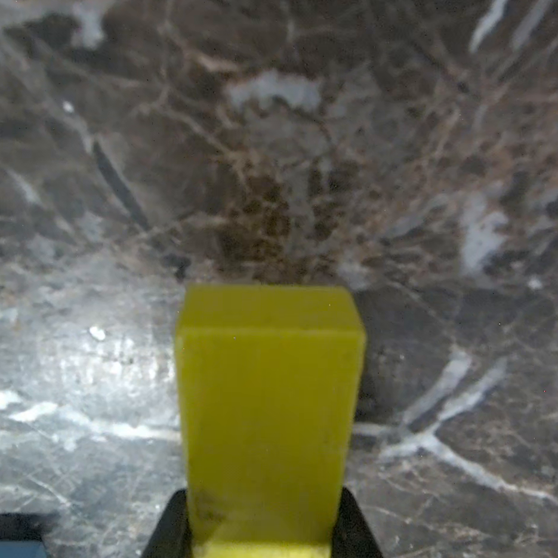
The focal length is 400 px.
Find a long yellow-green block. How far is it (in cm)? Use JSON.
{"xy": [270, 346], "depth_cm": 6.3}
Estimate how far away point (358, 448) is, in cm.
10.0
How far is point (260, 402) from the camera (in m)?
0.07
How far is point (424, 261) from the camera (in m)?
0.08
